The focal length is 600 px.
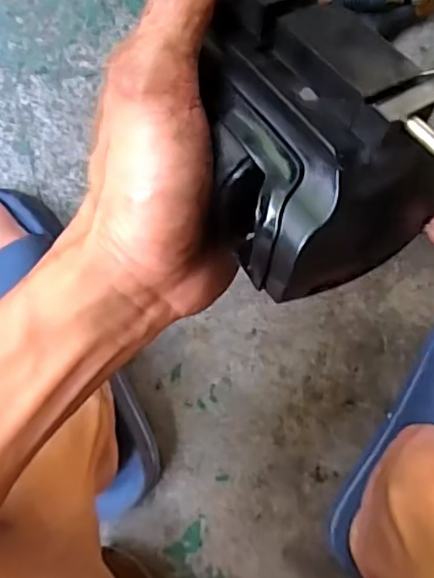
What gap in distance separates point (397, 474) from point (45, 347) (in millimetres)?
321

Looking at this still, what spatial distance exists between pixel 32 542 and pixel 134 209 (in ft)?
0.55

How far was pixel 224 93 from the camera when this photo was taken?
0.20 m

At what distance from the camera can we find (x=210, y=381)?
522 millimetres

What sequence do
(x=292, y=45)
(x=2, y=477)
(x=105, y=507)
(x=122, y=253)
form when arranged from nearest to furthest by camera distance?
(x=292, y=45), (x=122, y=253), (x=2, y=477), (x=105, y=507)

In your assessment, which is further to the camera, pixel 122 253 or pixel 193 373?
pixel 193 373

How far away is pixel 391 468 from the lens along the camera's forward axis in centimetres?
45.6

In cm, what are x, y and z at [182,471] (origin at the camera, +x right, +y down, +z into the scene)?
(-2.9, 15.6, 53.0)

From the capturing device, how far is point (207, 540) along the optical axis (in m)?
0.53

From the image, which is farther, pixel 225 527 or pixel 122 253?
pixel 225 527

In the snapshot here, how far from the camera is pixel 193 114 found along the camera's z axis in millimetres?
187

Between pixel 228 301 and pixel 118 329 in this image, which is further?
pixel 228 301

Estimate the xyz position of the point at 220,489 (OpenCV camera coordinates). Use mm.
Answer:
(4, 172, 531)

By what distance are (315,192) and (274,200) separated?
1.3 centimetres

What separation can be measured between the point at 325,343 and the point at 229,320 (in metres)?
0.09

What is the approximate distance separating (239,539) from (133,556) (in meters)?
0.09

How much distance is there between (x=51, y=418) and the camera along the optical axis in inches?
8.94

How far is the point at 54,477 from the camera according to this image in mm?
342

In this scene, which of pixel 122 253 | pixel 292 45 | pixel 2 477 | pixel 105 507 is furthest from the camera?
pixel 105 507

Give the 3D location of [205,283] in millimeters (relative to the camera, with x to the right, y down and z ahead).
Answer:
(-4, -2, 226)

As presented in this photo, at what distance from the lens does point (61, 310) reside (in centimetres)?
20.6

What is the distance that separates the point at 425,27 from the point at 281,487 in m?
0.41

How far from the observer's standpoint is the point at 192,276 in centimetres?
22.0
